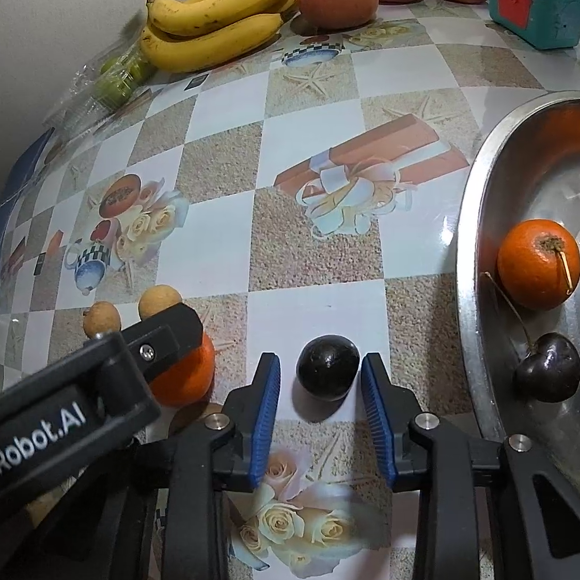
Question: Does the steel tray at (474, 216) need moving right or left to be centred horizontally in the frame?
Answer: left

Question: Would a person carrying the dark cherry over to the steel tray at (474, 216) have to move it toward the right or the left side of the photo?
Answer: right

Question: The steel tray at (474, 216) doesn't move. Which direction in the frame, up or down, does the dark cherry have to travel to reach it?
Answer: up

Question: Does the dark cherry span less than 0.01 metres in width? True or false?
Answer: false

